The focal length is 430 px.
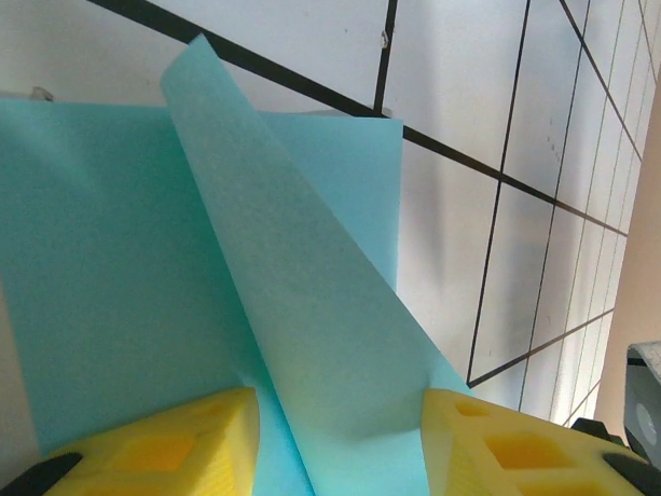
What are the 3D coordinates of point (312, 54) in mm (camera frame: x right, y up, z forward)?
(-4, 44, 98)

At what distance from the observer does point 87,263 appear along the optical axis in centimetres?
6.8

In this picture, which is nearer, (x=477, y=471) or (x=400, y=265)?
(x=477, y=471)

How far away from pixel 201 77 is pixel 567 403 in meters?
0.465

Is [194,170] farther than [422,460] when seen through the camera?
No

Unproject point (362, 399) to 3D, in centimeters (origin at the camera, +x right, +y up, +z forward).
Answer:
(0.7, -3.2, 9.0)

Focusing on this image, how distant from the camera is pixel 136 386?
0.077m

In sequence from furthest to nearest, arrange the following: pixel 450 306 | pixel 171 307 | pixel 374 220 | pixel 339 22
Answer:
pixel 450 306
pixel 374 220
pixel 339 22
pixel 171 307

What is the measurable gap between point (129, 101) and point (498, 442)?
83mm

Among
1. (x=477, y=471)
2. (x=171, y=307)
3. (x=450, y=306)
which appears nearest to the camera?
(x=477, y=471)

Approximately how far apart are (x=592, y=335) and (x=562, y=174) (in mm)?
278

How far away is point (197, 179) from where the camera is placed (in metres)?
0.075

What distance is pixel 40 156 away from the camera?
2.42 inches

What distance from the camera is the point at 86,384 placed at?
71mm

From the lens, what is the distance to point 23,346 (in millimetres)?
63

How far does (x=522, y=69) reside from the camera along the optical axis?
7.72 inches

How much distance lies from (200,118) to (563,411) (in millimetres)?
452

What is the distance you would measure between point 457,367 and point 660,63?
619mm

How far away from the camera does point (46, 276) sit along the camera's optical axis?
0.210 feet

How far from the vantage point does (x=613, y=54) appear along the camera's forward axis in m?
0.334

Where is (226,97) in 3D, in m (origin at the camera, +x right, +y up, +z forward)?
(-0.017, 0.024, 0.070)

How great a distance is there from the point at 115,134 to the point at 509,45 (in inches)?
6.74

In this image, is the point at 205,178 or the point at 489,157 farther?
the point at 489,157
